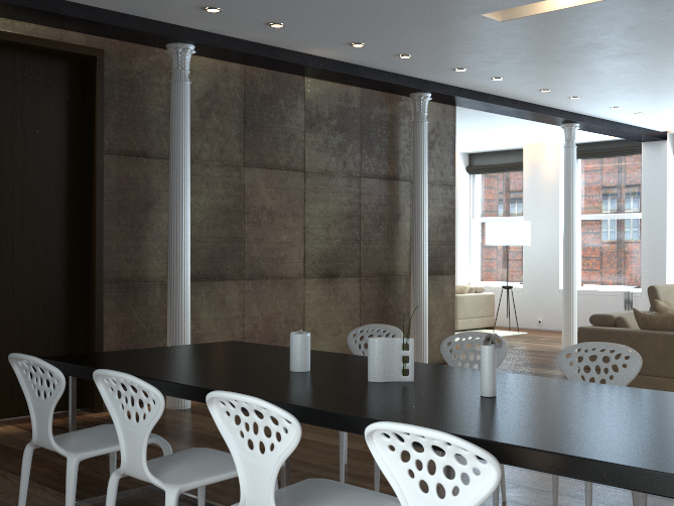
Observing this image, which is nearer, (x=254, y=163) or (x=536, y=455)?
(x=536, y=455)

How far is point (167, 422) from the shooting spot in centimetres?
658

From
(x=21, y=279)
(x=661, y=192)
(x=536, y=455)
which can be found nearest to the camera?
(x=536, y=455)

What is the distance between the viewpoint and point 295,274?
8.38m

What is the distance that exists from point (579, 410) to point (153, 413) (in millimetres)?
1464

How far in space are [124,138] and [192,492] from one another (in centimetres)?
338

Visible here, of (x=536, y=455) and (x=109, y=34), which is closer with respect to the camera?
(x=536, y=455)

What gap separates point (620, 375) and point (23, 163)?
4.74 metres

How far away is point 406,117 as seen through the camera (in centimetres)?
946

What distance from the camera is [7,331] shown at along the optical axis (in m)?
6.72

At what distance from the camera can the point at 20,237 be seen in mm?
6787

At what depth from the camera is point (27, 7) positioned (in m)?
6.12

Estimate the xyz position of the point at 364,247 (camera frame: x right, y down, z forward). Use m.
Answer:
(0.28, -0.06, 9.01)

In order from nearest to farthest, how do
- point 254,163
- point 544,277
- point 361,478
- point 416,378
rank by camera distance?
1. point 416,378
2. point 361,478
3. point 254,163
4. point 544,277

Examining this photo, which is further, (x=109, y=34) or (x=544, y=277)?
(x=544, y=277)

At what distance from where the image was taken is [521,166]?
48.7 feet

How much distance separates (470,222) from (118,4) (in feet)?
33.5

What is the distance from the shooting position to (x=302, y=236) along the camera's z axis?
27.7 feet

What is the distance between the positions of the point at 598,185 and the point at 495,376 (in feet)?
37.5

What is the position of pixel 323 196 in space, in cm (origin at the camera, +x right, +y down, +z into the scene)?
(-12, -55, 862)

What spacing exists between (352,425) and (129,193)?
4719mm

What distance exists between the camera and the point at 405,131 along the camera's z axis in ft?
31.0

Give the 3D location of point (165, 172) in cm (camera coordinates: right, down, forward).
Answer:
(-140, -66, 739)
